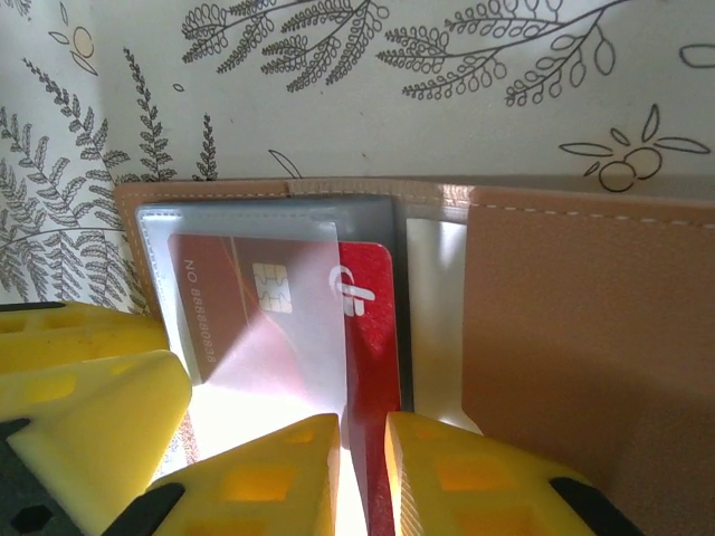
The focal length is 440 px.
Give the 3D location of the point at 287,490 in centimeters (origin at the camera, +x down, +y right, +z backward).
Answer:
(3.3, -1.1, -6.3)

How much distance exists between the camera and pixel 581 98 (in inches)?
2.68

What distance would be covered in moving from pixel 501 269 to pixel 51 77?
0.435 feet

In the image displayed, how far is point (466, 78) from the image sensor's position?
0.245 ft

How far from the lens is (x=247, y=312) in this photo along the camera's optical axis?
104 millimetres

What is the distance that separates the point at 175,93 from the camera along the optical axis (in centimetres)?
10.4

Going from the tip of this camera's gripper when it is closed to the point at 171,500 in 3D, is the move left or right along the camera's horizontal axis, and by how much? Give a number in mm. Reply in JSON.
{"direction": "left", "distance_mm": 27}

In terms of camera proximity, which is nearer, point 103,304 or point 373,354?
point 373,354

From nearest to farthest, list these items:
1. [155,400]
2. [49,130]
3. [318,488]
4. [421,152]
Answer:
[318,488] → [421,152] → [155,400] → [49,130]

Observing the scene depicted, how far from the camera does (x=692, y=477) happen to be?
6.6 cm

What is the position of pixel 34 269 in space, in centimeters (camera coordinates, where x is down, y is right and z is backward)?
(0.1, -12.4, -16.4)

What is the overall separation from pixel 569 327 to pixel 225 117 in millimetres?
84

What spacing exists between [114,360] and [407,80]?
0.093m

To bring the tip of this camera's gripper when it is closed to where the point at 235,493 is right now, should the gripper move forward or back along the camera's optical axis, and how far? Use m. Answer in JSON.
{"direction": "back", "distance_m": 0.027}

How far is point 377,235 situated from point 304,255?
0.016m

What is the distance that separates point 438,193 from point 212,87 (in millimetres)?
58

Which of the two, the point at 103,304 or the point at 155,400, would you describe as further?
the point at 103,304

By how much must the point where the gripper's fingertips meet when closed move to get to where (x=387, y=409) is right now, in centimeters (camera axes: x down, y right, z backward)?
(-0.5, 0.4, 0.0)

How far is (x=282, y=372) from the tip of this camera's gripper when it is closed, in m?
0.025

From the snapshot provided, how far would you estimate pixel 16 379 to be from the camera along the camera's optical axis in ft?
0.306

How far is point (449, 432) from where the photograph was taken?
0.256 feet

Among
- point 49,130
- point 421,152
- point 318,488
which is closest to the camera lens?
point 318,488

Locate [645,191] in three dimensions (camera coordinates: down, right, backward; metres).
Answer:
(-0.012, 0.045, -0.069)

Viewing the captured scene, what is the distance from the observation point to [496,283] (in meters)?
0.075

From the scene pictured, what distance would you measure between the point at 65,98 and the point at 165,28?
0.046 meters

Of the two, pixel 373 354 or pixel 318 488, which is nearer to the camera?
pixel 318 488

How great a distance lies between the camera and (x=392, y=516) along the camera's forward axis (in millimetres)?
105
